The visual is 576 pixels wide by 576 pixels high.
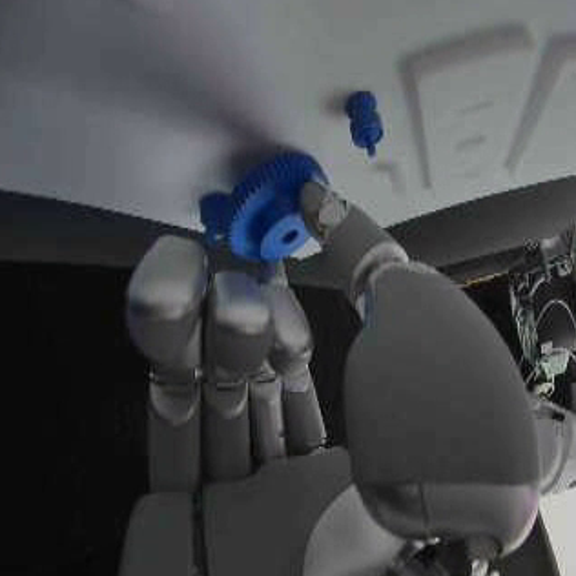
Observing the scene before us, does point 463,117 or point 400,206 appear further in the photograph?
point 400,206

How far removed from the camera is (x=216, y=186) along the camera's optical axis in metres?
0.137

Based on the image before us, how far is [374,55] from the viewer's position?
2.77 inches

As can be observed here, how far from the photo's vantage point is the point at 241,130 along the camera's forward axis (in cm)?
10.1

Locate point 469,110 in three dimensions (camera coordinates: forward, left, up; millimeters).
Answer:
(81, -78, 67)

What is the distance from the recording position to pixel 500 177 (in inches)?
5.41

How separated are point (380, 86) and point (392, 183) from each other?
0.270ft

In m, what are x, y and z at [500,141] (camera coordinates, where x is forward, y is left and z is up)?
(0.098, -0.118, 0.072)

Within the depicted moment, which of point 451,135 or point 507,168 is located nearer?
point 451,135

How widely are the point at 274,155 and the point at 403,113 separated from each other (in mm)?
65

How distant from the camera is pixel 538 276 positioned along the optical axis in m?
0.731

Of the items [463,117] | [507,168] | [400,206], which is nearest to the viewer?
[463,117]

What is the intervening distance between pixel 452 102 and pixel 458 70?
0.017 meters

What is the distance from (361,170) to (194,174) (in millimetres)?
96

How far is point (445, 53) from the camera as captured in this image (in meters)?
0.062

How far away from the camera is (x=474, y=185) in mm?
150

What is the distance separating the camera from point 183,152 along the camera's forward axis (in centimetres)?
10.6

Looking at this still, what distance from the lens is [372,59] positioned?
7.2 cm

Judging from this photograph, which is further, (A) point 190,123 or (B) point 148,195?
(B) point 148,195

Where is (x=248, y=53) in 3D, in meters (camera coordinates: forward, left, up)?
(0.069, 0.015, 0.062)

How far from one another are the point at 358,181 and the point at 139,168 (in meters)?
0.128

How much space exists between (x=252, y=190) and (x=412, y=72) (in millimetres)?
79

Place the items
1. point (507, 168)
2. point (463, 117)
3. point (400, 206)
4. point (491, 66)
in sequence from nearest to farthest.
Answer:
point (491, 66) → point (463, 117) → point (507, 168) → point (400, 206)
